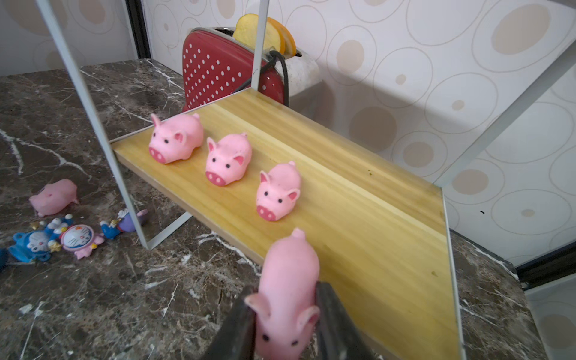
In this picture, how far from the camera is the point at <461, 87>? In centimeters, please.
36.3 centimeters
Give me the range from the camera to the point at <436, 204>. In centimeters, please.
22.3 centimeters
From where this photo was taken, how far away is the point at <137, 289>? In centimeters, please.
24.0 centimeters
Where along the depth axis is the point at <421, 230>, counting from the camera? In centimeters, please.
18.9 centimeters
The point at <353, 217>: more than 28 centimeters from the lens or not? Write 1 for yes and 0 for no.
0
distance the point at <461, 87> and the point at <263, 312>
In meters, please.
0.477 meters
